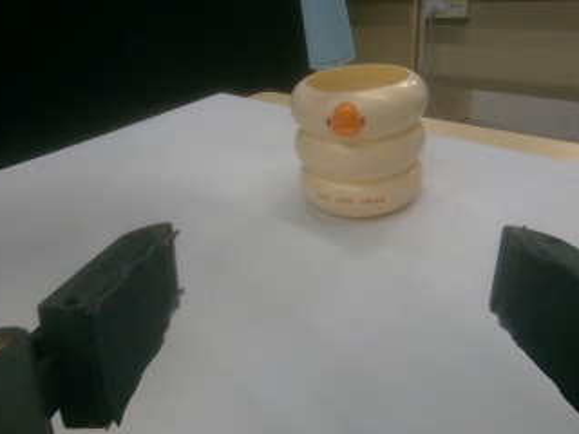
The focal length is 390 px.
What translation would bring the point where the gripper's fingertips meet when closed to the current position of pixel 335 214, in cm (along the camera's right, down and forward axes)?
(2.6, -0.9, 20.2)

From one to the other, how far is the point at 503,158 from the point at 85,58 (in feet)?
2.347

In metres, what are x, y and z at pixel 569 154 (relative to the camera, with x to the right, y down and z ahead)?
(0.296, -0.066, 0.407)

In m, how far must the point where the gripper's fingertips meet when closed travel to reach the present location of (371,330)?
0.127

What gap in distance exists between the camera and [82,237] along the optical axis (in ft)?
1.105

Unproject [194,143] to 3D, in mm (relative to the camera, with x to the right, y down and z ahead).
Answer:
(-117, -90, 486)

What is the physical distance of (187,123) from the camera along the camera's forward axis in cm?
54.7

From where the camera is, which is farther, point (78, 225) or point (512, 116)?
point (512, 116)

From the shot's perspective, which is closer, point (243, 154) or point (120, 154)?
point (243, 154)

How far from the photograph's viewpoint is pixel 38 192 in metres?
0.416

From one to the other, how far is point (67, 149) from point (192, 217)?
0.922ft

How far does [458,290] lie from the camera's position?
236 millimetres

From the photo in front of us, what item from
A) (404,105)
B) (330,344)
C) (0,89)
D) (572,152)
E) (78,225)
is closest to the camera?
(330,344)

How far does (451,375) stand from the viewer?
19.1cm

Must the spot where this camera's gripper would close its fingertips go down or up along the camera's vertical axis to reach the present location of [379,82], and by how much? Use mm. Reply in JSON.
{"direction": "up", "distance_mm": 119}

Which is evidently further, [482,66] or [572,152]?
[482,66]

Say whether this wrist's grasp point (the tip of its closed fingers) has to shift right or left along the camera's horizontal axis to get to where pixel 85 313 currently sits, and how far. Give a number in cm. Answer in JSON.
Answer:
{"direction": "left", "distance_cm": 4.3}

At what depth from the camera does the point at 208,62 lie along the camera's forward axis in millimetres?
899

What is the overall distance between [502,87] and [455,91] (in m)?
0.173

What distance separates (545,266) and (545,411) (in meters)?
0.136

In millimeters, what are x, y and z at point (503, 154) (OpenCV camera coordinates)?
(207, -60, 373)

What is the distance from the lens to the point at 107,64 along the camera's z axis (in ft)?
2.461

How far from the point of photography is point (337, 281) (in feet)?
0.842

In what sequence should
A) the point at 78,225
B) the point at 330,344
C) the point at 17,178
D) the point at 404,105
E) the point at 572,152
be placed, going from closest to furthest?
the point at 330,344, the point at 404,105, the point at 78,225, the point at 572,152, the point at 17,178

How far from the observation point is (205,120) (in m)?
0.553

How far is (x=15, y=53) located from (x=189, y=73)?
31.9cm

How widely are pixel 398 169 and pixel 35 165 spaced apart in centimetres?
43.4
